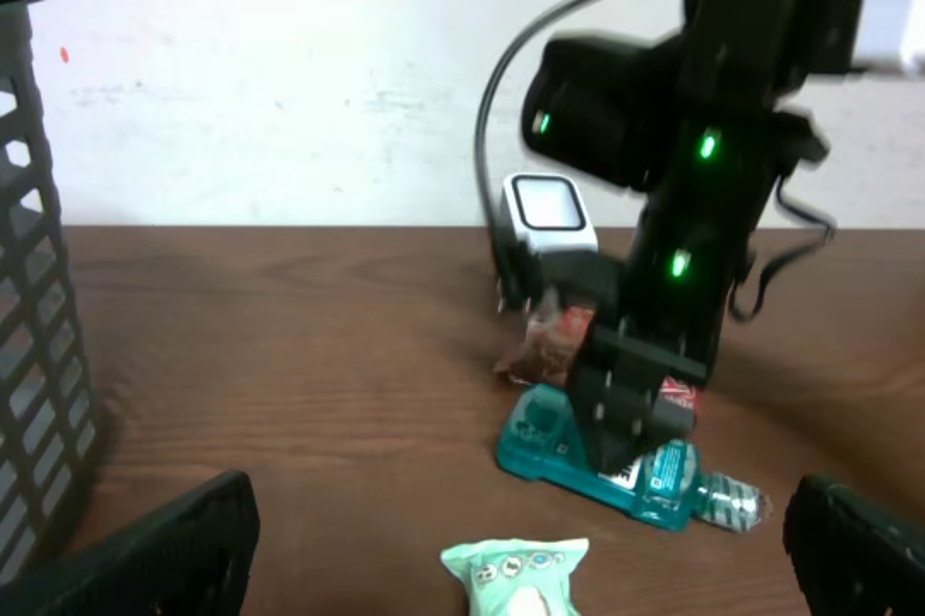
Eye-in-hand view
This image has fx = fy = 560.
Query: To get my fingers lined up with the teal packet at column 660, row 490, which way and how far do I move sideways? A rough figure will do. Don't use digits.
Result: Right ninety-four millimetres
